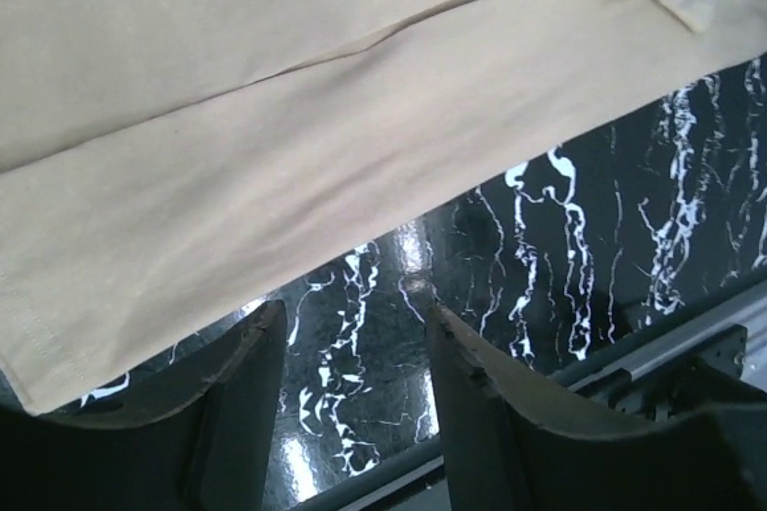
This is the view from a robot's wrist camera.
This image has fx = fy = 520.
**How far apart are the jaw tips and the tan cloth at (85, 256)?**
About 6.5 in.

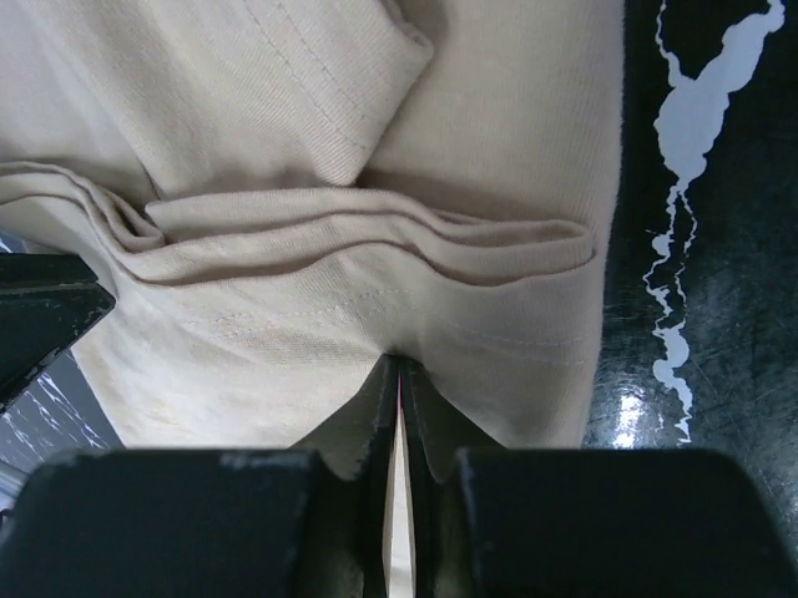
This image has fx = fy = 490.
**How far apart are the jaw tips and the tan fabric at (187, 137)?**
About 3.4 in.

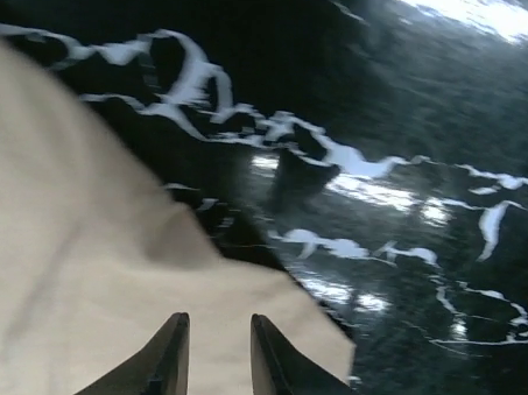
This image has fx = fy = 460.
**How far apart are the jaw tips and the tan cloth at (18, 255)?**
About 3.7 in.

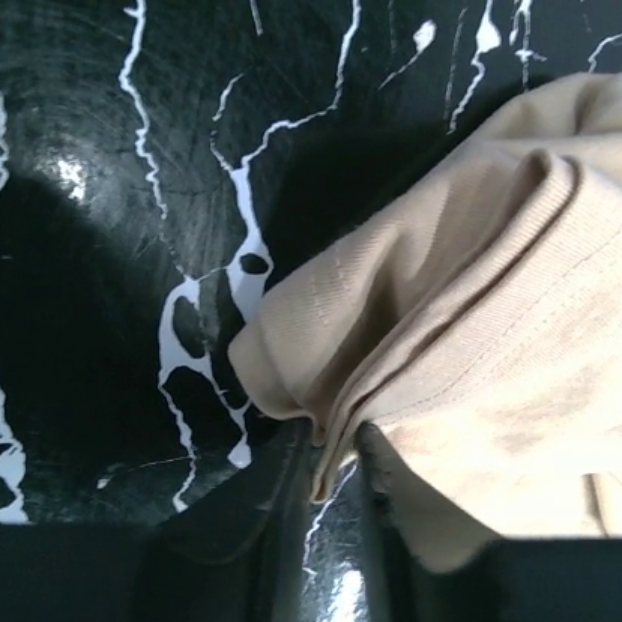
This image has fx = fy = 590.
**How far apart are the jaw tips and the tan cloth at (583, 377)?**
About 2.6 in.

